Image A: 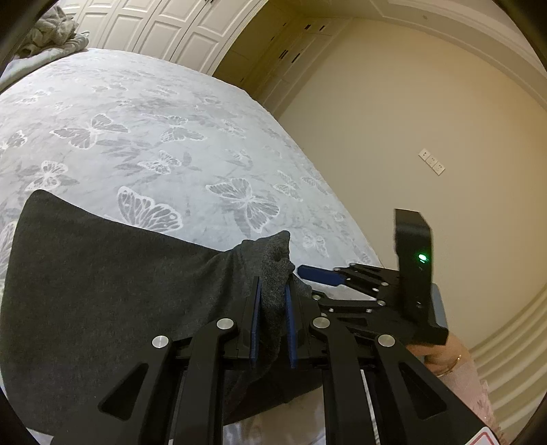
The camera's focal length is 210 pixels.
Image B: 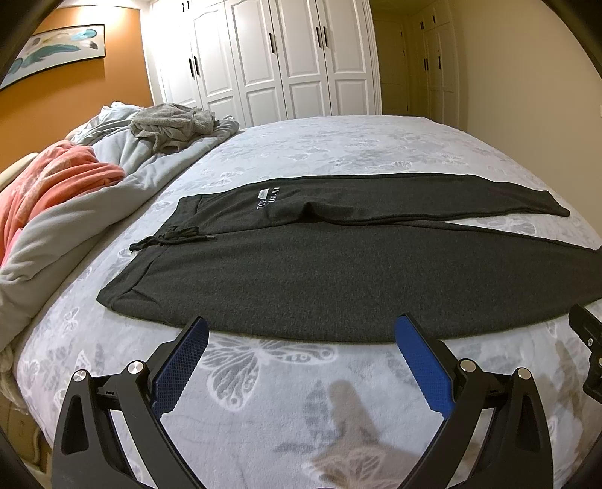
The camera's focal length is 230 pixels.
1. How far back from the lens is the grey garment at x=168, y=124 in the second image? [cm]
approx. 89.4cm
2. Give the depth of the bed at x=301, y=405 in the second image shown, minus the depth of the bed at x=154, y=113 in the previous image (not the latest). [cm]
-23.7cm
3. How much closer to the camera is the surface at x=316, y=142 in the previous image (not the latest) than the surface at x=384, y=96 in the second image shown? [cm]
95.1cm
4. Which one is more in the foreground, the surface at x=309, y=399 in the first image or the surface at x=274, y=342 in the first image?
the surface at x=274, y=342 in the first image
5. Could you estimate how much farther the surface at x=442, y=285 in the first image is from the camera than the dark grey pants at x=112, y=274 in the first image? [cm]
approx. 95.8cm
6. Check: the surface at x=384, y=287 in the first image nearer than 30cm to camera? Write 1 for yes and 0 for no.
1
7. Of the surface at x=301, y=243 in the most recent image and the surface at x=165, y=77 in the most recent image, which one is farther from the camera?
the surface at x=165, y=77 in the most recent image
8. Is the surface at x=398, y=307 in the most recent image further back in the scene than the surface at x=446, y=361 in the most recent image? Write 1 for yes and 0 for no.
1
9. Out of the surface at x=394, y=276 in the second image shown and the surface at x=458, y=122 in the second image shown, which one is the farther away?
the surface at x=458, y=122 in the second image shown
